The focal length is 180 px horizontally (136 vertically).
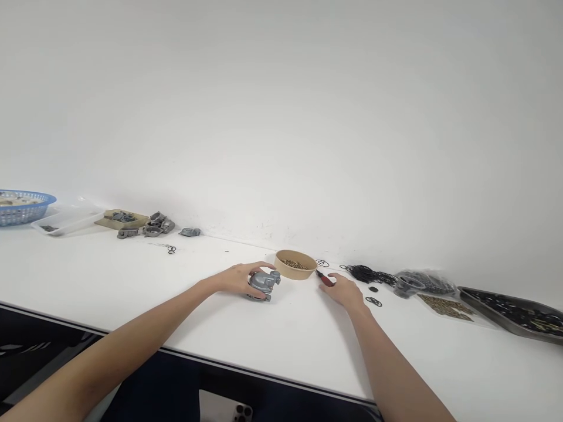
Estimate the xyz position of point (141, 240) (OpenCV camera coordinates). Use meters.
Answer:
(-0.495, 0.139, 0.572)

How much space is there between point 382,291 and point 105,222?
3.429 feet

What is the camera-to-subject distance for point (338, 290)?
50.6 cm

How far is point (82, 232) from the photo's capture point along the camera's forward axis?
525 millimetres

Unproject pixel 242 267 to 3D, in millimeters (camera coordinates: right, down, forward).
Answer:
(-94, 178, 424)

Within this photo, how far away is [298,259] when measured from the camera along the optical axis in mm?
699

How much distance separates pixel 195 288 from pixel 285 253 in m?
0.399

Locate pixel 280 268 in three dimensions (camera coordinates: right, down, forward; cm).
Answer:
(-0.8, 24.2, 58.8)

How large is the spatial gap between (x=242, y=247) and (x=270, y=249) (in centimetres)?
12.3

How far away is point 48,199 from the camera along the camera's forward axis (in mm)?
542

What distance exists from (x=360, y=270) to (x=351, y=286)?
0.219 metres

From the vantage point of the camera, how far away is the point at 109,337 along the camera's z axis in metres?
0.230

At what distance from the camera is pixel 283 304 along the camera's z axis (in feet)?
1.500

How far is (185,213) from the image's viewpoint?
776 millimetres

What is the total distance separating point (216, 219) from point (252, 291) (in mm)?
464

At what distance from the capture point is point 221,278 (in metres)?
0.381

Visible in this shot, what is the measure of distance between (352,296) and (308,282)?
153 mm

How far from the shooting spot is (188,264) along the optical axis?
0.529 meters
